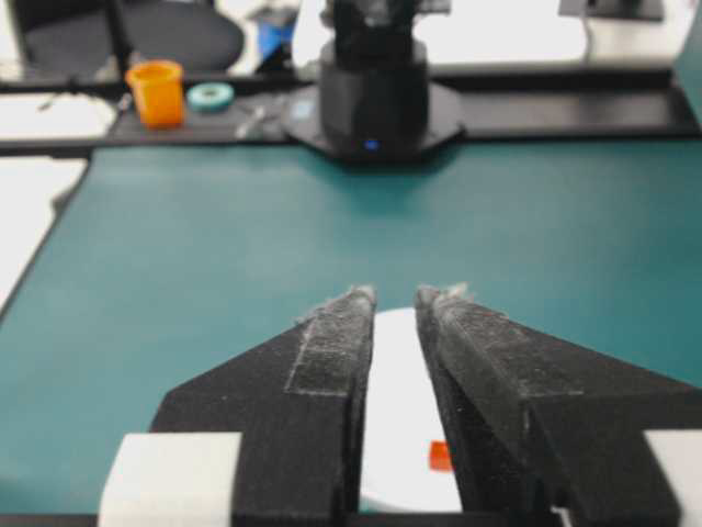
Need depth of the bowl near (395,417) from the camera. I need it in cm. About 47.0 cm
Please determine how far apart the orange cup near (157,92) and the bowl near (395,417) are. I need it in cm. About 50.3 cm
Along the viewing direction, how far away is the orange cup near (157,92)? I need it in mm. About 795 mm
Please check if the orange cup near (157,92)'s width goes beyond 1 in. Yes
